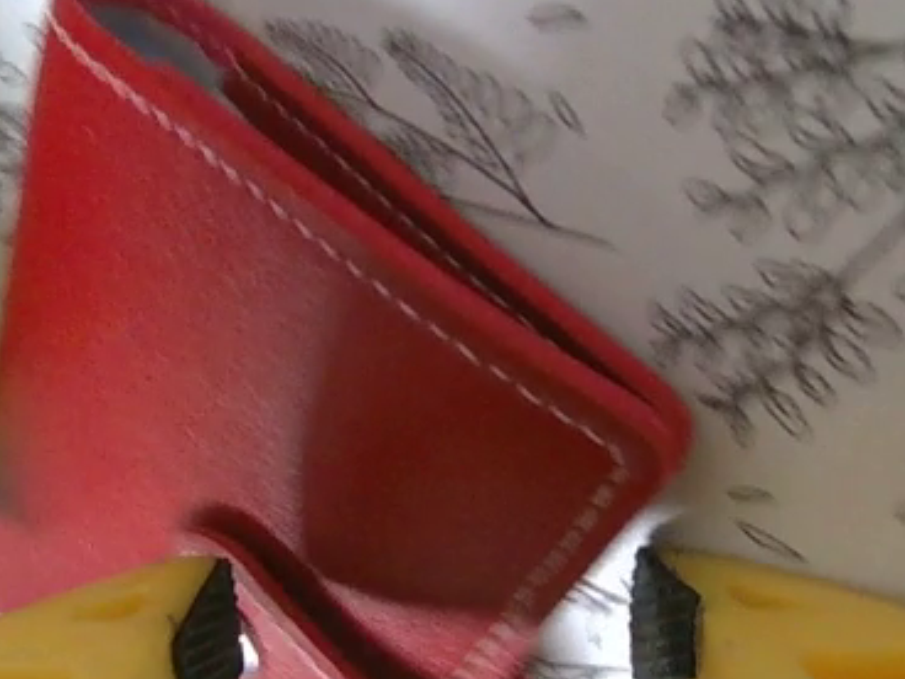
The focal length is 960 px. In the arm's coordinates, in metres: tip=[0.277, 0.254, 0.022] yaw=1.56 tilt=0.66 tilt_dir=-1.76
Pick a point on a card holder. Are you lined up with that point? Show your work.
Card holder: at (298, 402)
Spot straight below the gripper: (440, 594)
Gap right in the picture ~ -0.012 m
Gap up in the picture ~ 0.019 m
Picture right, in the arm's axes = (cos(yaw), sin(yaw)) = (cos(1.56), sin(1.56)) = (0.011, 1.000)
Picture up, in the arm's axes = (-sin(yaw), cos(yaw)) = (-1.000, 0.011)
Move = gap right * picture right + gap up * picture up = -0.012 * (0.011, 1.000) + 0.019 * (-1.000, 0.011) = (-0.019, -0.012) m
Goal = tip + move = (0.277, 0.254) + (-0.019, -0.012) = (0.258, 0.242) m
Distance to move = sqrt((-0.019)**2 + (-0.012)**2) = 0.022 m
Lined up (within 0.02 m)? 0.022 >= 0.02, so no
